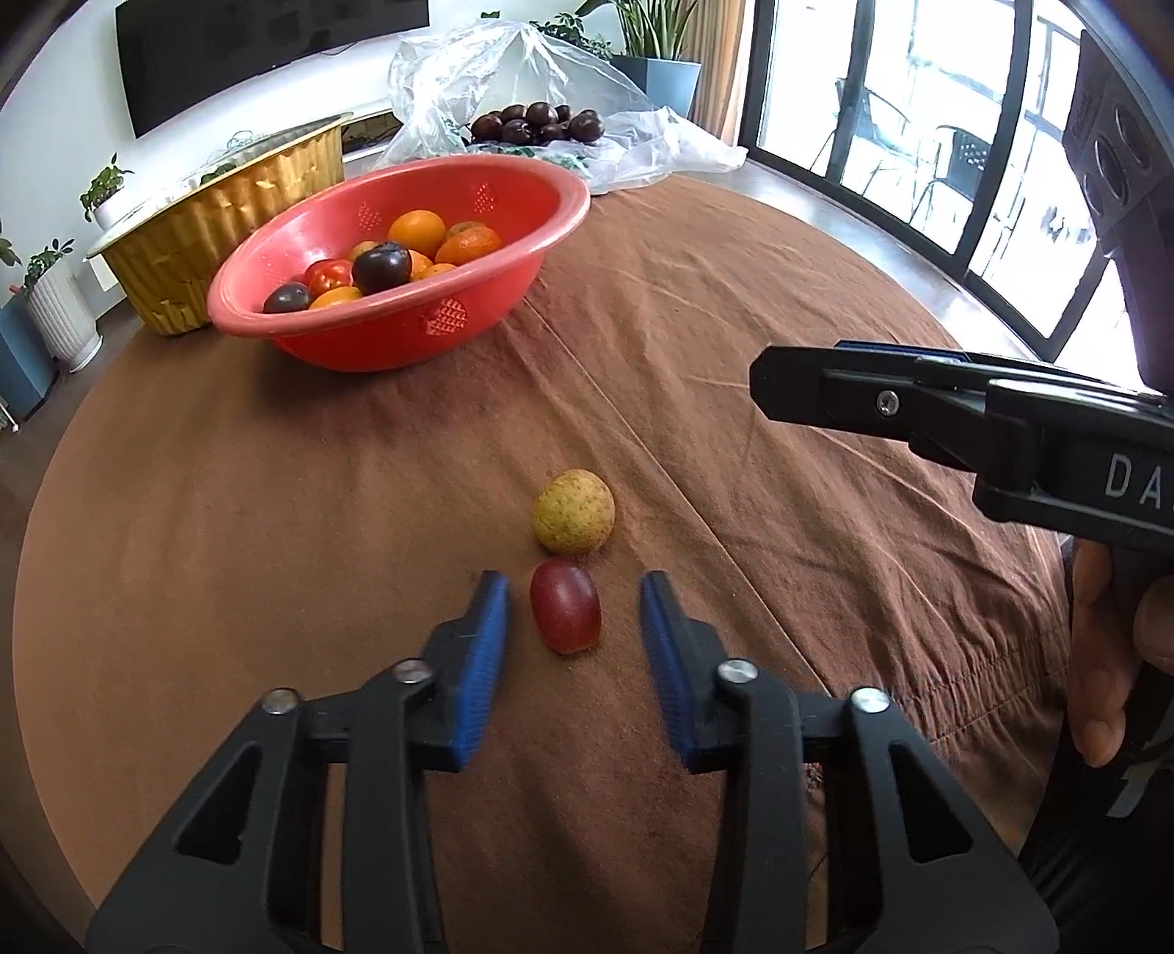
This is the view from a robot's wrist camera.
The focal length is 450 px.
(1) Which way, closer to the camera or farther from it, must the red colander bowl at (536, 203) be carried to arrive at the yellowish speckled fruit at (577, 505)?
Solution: closer
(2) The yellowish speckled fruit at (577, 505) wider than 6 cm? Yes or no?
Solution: No.
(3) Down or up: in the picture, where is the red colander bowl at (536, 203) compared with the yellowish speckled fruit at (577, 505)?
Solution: up
